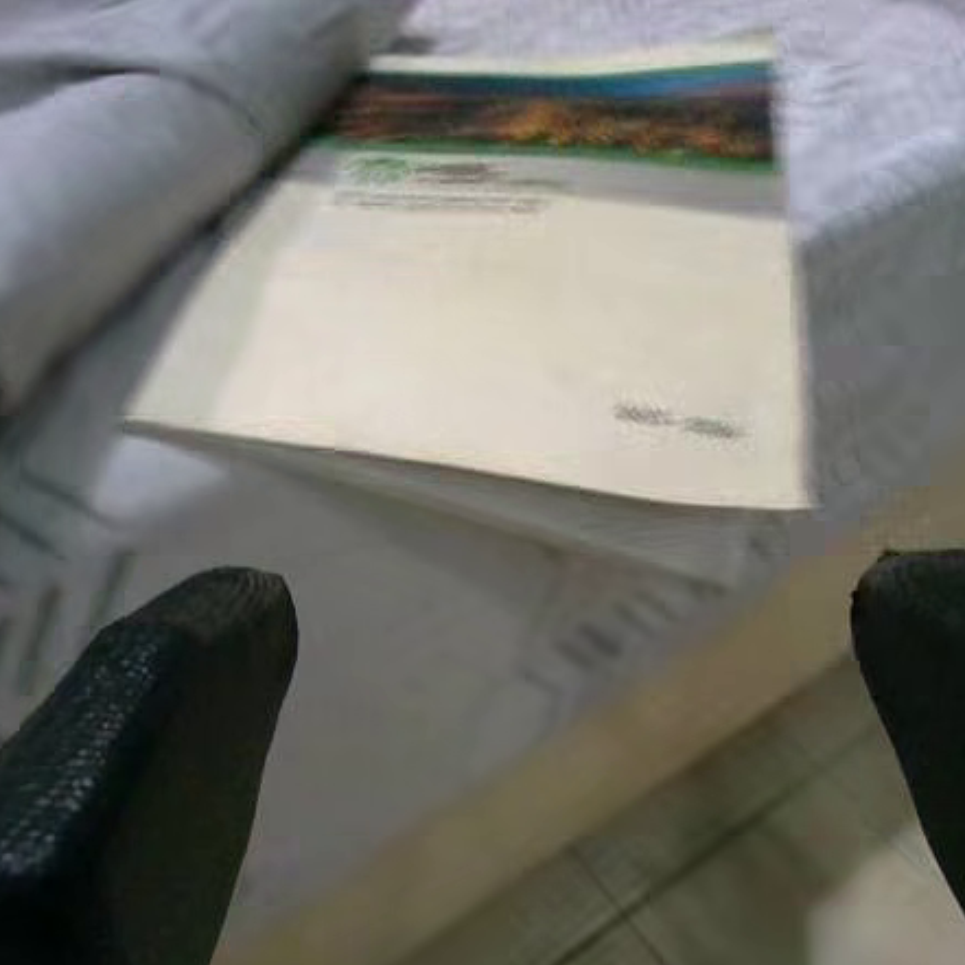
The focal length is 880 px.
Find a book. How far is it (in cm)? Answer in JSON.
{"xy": [502, 303], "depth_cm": 27.1}
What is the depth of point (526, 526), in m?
0.254
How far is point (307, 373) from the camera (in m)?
0.238
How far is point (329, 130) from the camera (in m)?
0.313
